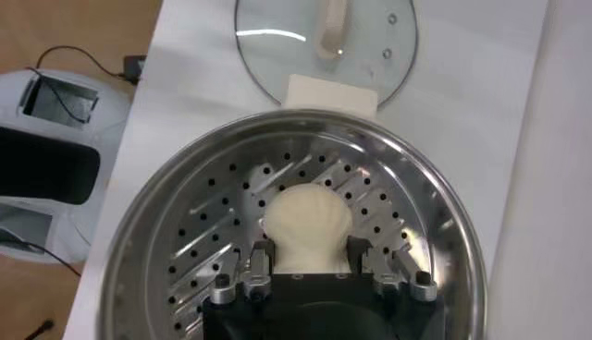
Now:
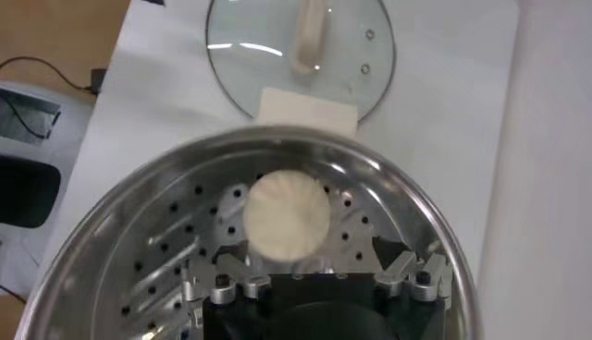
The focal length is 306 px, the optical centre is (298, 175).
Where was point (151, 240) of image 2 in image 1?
[192, 211]
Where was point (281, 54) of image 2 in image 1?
[305, 40]
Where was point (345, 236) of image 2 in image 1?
[364, 211]
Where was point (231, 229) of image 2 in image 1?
[261, 203]
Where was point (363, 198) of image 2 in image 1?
[381, 175]
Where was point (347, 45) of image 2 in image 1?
[370, 30]
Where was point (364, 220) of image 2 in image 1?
[382, 197]
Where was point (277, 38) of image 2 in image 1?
[302, 23]
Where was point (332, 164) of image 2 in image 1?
[352, 144]
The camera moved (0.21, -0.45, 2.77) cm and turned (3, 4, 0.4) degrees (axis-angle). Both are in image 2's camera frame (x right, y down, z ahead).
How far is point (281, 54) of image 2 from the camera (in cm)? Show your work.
In image 1: (305, 40)
Lens distortion: small
Without the rotation = (305, 40) rotated by (-3, -4, -0.4) degrees = (283, 59)
Parallax in y = 59 - 54 = 5 px, too small to triangulate
Estimated depth ~ 43.6 cm
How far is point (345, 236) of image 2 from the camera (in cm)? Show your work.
In image 1: (364, 211)
Lens distortion: small
Without the rotation = (364, 211) rotated by (-3, -4, -0.4) degrees = (343, 226)
Parallax in y = 226 - 236 = -10 px
Pixels from centre = 226 - 175 = 51 px
Depth = (focal length * move down - pixels from centre * move ahead) / parallax = (306 * (-0.45) - 51 * 2.77) / (-10) = (-137.7 - 141.27) / (-10) = -278.97 / (-10) = 27.9 cm
